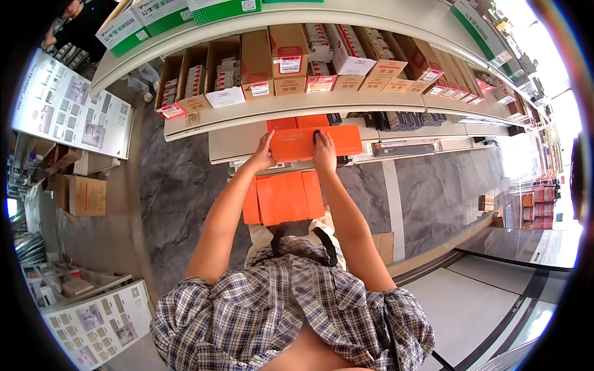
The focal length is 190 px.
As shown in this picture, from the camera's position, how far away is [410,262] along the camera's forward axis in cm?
143.6

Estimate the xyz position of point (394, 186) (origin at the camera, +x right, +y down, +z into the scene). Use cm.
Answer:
(86.9, 7.1, 152.2)

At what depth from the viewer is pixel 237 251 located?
143.1cm

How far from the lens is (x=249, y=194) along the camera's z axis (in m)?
1.251

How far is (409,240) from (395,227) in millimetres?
239

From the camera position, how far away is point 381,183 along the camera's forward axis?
152.4 cm

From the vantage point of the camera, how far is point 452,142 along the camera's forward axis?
1.504 m

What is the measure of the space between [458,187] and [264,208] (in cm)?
217.2

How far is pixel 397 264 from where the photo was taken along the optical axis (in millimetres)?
1458

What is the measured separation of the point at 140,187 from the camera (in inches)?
53.10

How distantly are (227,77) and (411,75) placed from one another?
0.570m

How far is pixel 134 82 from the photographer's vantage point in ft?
3.928

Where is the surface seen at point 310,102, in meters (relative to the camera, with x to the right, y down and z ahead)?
(0.043, -0.228, 0.536)

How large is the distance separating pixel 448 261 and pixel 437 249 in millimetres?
239

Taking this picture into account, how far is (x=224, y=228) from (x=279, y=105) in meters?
0.364

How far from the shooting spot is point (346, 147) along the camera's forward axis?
62.7cm

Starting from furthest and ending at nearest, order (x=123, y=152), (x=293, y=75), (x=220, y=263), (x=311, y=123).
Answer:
(x=123, y=152) → (x=311, y=123) → (x=293, y=75) → (x=220, y=263)

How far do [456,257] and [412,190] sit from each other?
1.057 metres

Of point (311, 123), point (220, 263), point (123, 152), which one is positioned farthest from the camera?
point (123, 152)

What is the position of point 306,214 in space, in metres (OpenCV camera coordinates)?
(0.066, 0.236, 1.237)

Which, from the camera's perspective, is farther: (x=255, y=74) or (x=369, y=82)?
(x=369, y=82)

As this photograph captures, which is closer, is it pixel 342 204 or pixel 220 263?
pixel 220 263

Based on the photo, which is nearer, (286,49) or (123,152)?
(286,49)
